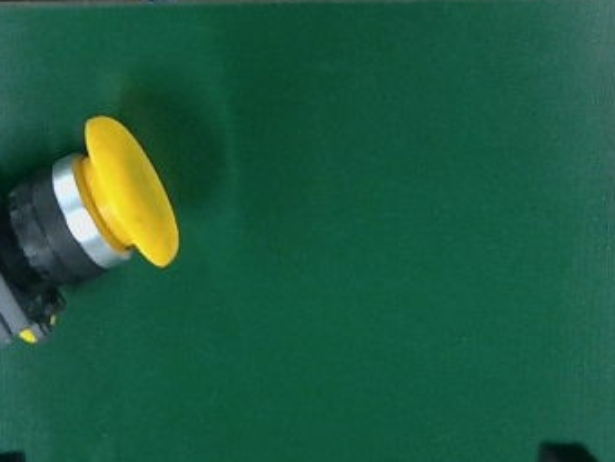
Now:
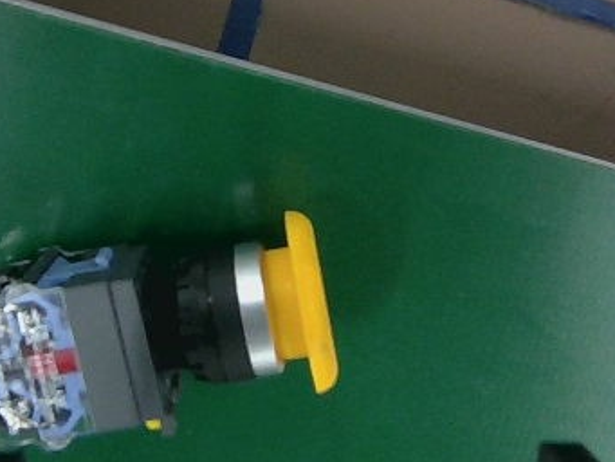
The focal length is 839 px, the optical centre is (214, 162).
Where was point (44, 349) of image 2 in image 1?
moved
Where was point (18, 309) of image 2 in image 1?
moved
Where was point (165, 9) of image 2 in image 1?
out of view
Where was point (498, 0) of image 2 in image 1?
out of view
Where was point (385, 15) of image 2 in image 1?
out of view
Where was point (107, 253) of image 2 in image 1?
moved
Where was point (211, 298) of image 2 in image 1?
moved
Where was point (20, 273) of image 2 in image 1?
moved
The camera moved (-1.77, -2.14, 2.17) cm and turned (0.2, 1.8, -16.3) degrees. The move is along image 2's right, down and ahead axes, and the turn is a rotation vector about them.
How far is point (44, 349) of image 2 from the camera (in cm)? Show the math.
Match in image 1: it moved, so can't triangulate
Depth ~ 16.7 cm
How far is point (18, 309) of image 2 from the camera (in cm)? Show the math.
Match in image 1: it moved, so can't triangulate
Depth ~ 16.7 cm
